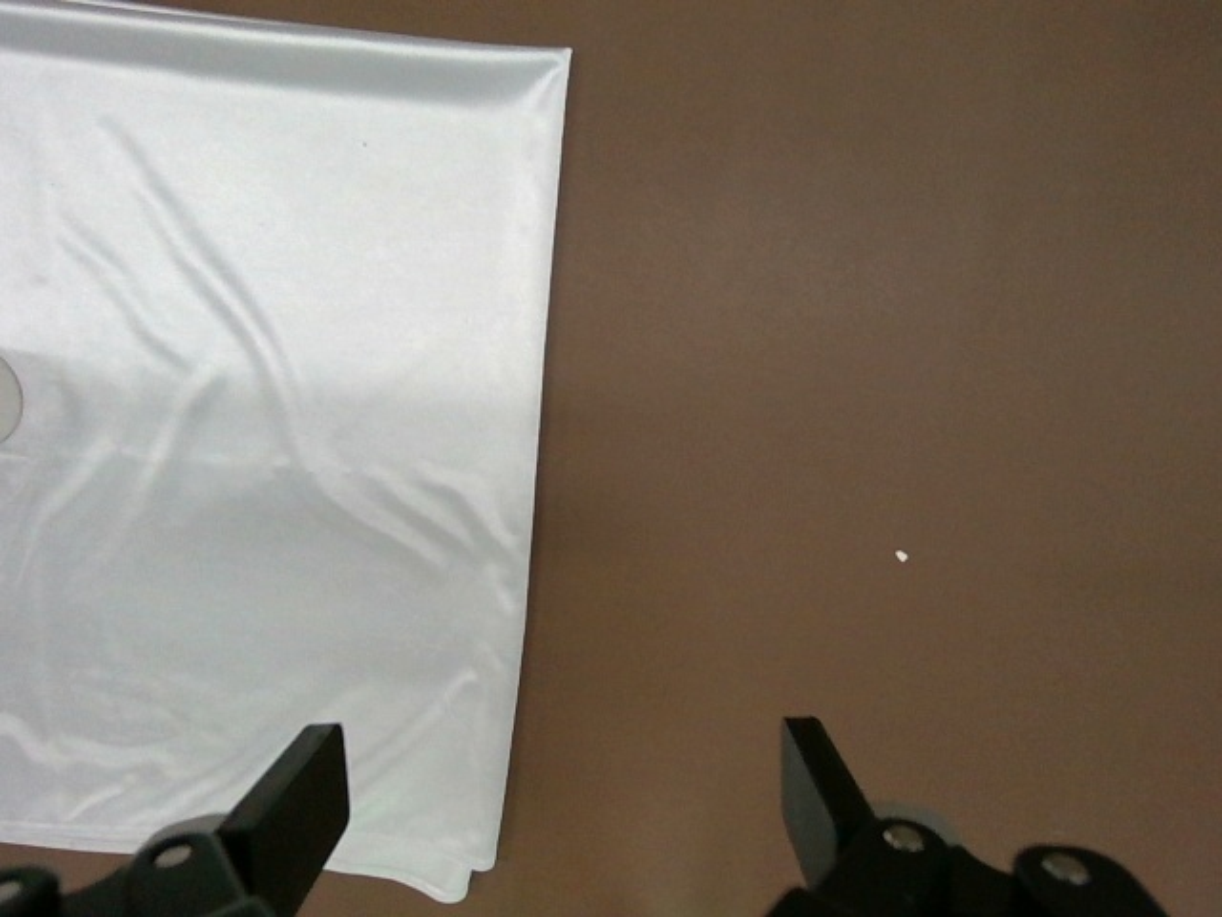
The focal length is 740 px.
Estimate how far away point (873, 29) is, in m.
0.526
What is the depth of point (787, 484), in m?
0.589
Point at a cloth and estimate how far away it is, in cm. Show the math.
Pixel: (277, 230)
Opposite edges: (16, 431), (534, 472)
Size in the image = sqrt((534 - 16)^2 + (472 - 431)^2) = 520 px
Real size: about 42.3 cm
Depth = focal length * real size / size in the image = 740 * 42.3 / 520 = 60.2 cm
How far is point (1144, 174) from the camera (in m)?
0.539
